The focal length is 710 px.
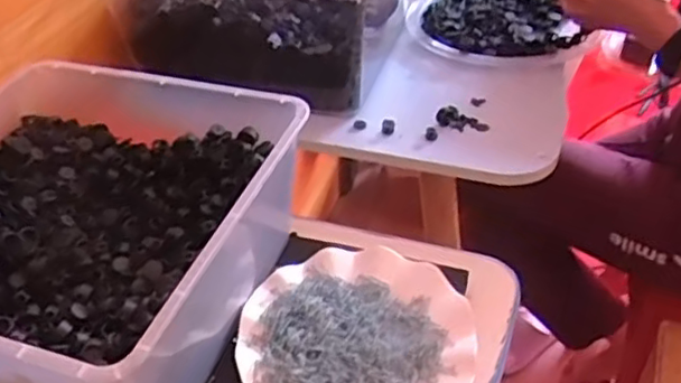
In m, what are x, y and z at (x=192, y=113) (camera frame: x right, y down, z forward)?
(-0.140, -0.074, 0.668)

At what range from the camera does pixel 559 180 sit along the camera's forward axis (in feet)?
2.96

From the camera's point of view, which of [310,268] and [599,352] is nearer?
[310,268]

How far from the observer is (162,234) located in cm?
61.4

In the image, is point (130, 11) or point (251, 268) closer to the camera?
point (251, 268)

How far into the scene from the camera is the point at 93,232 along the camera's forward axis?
25.54 inches

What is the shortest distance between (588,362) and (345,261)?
2.411ft

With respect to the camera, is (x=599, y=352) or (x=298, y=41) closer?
(x=298, y=41)

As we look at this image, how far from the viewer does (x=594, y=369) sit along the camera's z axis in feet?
3.86

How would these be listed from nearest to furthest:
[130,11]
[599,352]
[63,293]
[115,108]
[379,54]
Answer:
[63,293] → [115,108] → [130,11] → [379,54] → [599,352]

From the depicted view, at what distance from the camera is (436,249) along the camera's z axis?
2.180ft

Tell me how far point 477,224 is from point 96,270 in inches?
19.74

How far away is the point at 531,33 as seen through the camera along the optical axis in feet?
2.81

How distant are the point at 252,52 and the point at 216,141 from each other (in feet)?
0.45

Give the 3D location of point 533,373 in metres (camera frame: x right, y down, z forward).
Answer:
(0.357, 0.337, 1.326)

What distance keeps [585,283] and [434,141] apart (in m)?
0.41

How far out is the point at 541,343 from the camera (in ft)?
4.38

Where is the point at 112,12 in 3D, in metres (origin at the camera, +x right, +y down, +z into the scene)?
(-0.244, -0.191, 0.753)

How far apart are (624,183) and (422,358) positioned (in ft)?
1.51

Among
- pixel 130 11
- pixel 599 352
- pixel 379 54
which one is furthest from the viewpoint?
pixel 599 352

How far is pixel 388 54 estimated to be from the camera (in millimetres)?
843

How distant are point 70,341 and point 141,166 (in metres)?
0.21

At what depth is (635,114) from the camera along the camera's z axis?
3.730ft
